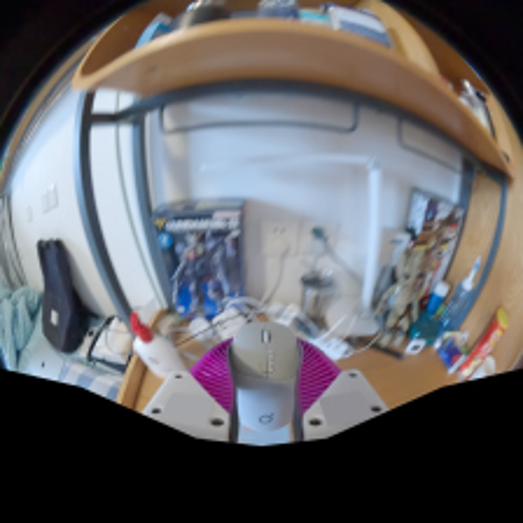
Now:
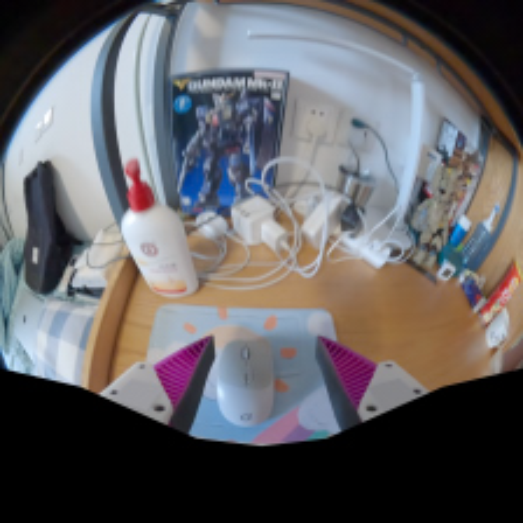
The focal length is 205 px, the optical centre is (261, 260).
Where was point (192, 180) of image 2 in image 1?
[183, 296]
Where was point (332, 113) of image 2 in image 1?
[292, 227]
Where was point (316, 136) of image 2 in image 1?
[280, 253]
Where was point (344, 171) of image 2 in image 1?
[305, 282]
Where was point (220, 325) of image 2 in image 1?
hidden
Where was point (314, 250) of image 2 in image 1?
hidden
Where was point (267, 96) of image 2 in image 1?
[227, 235]
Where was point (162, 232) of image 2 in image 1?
[160, 353]
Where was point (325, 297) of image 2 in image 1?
hidden
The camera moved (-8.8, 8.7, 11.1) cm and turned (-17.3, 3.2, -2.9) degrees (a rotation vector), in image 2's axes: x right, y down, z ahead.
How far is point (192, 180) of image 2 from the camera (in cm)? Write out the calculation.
Match in image 1: (183, 296)
Lens distortion: too large to triangulate
Depth by eye ≈ 34.8 cm
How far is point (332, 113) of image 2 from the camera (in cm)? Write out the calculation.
Match in image 1: (292, 227)
Lens distortion: too large to triangulate
Depth by eye ≈ 30.5 cm
